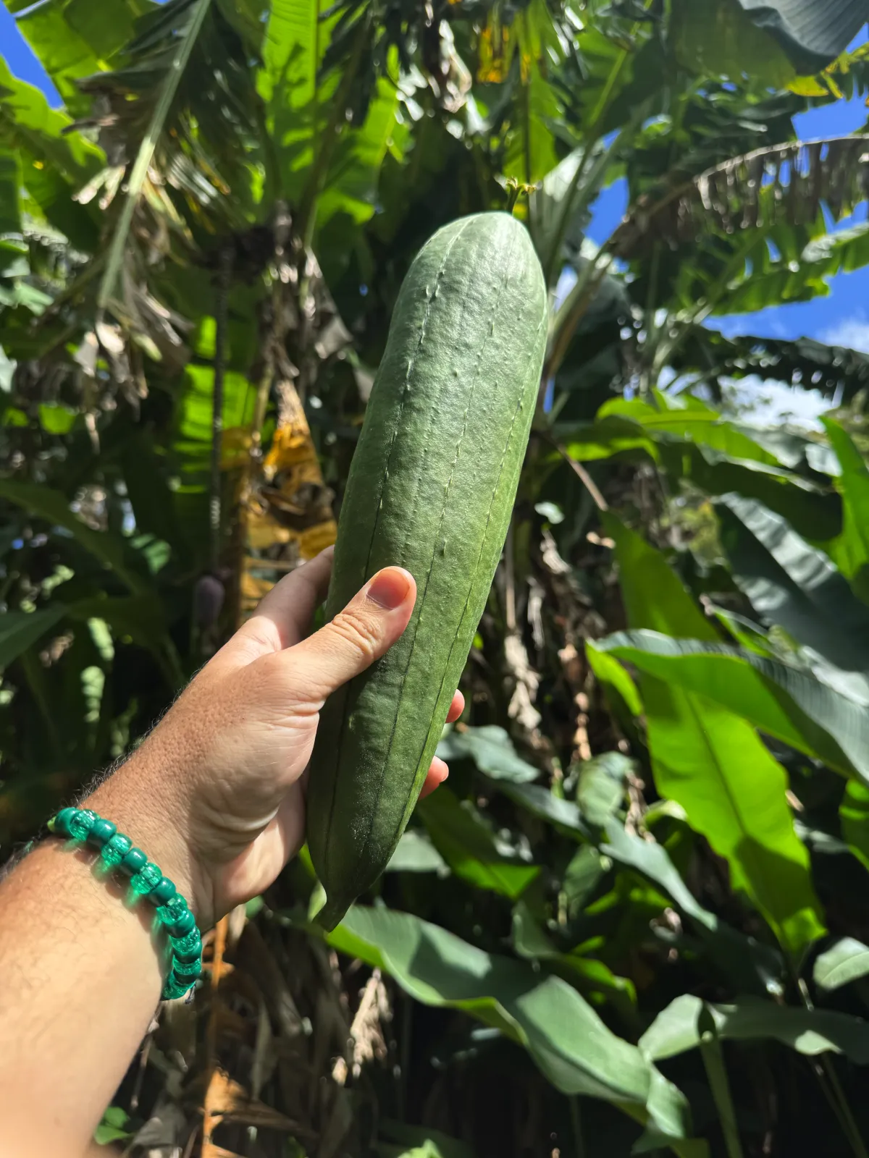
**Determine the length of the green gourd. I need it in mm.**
292mm

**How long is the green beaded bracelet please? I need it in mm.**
78mm

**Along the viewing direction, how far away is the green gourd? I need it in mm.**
368mm

